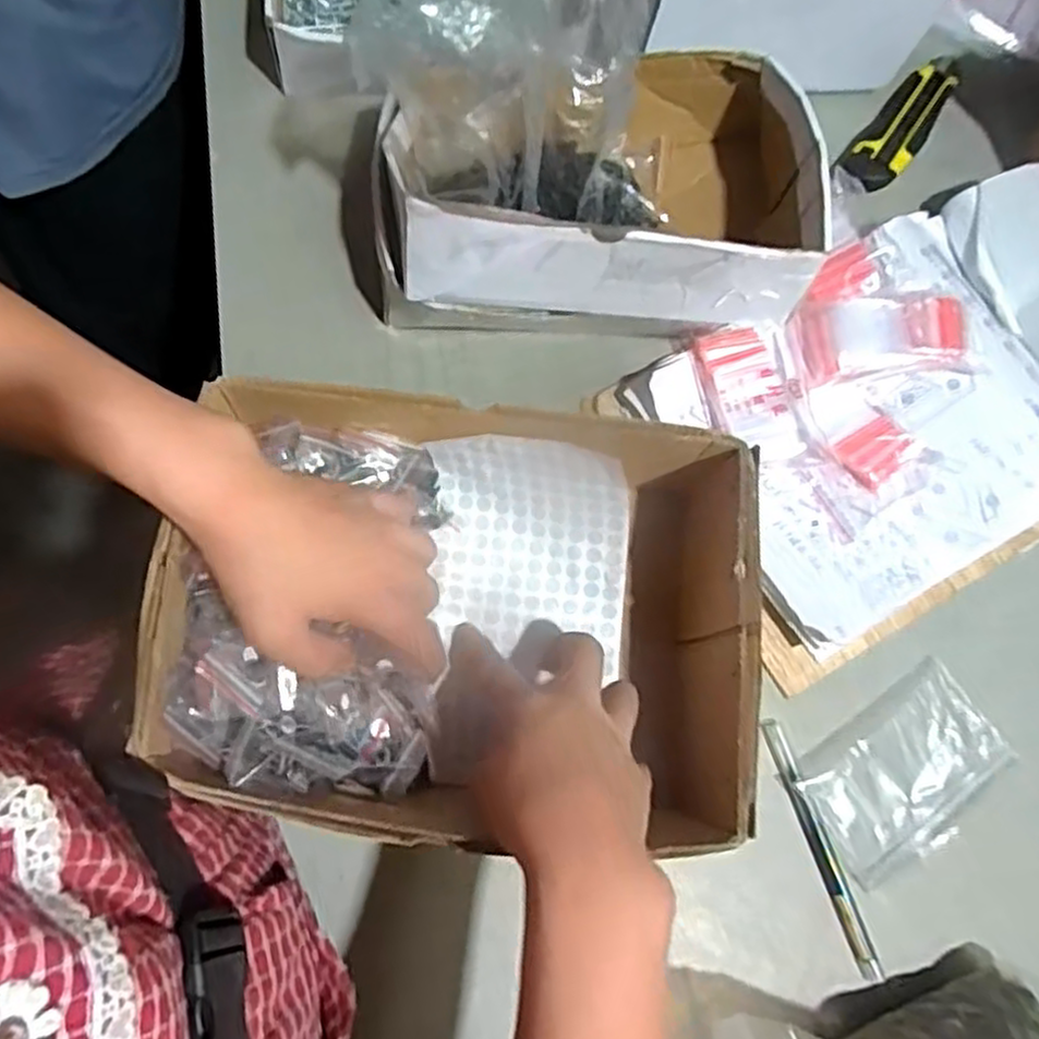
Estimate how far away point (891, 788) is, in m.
0.457
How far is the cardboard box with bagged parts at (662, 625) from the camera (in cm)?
43.2
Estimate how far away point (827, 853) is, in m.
0.440
